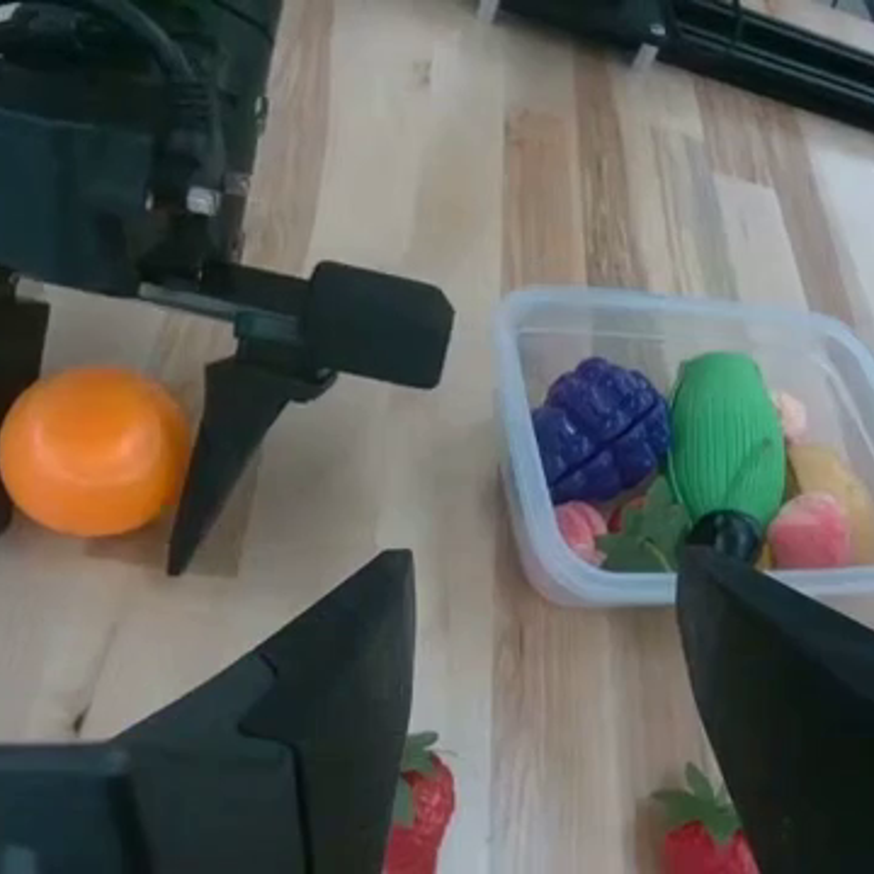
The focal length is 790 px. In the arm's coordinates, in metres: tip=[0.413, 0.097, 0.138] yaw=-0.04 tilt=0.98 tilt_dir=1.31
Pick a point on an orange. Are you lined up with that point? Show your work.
Orange: pixel (95, 433)
Going straight down, the gripper lands at: (348, 780)
Gap right in the image ≈ -0.086 m
Gap up in the image ≈ 0.078 m
Image right, in the arm's axes = (cos(yaw), sin(yaw)) = (cos(-0.04), sin(-0.04)) = (0.999, -0.040)
Image up, in the arm's axes = (-sin(yaw), cos(yaw)) = (0.040, 0.999)
Move = gap right × image right + gap up × image up = -0.086 × (0.999, -0.040) + 0.078 × (0.040, 0.999) = (-0.083, 0.081) m
Target = tip + move = (0.413, 0.097) + (-0.083, 0.081) = (0.330, 0.178) m
Length of the move = √((-0.083)² + 0.081²) = 0.116 m
Lined up (within 0.02 m)? 0.116 ≥ 0.02, so no
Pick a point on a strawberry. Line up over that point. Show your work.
Strawberry: pixel (426, 790)
Going straight down, the gripper lands at: (348, 780)
Gap right in the image ≈ 0.016 m
Gap up in the image ≈ -0.006 m
Image right, in the arm's axes = (cos(yaw), sin(yaw)) = (cos(-0.04), sin(-0.04)) = (0.999, -0.040)
Image up, in the arm's axes = (-sin(yaw), cos(yaw)) = (0.040, 0.999)
Move = gap right × image right + gap up × image up = 0.016 × (0.999, -0.040) + (-0.006) × (0.040, 0.999) = (0.016, -0.007) m
Target = tip + move = (0.413, 0.097) + (0.016, -0.007) = (0.429, 0.090) m
Length of the move = √(0.016² + (-0.007)²) = 0.017 m
Lined up to begin with (within 0.02 m)? 0.017 < 0.02, so yes
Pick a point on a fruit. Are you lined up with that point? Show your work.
Fruit: pixel (603, 416)
Going straight down, the gripper lands at: (348, 780)
Gap right in the image ≈ 0.071 m
Gap up in the image ≈ 0.117 m
Image right, in the arm's axes = (cos(yaw), sin(yaw)) = (cos(-0.04), sin(-0.04)) = (0.999, -0.040)
Image up, in the arm's axes = (-sin(yaw), cos(yaw)) = (0.040, 0.999)
Move = gap right × image right + gap up × image up = 0.071 × (0.999, -0.040) + 0.117 × (0.040, 0.999) = (0.076, 0.114) m
Target = tip + move = (0.413, 0.097) + (0.076, 0.114) = (0.489, 0.211) m
Length of the move = √(0.076² + 0.114²) = 0.137 m
Lined up (within 0.02 m)? 0.137 ≥ 0.02, so no
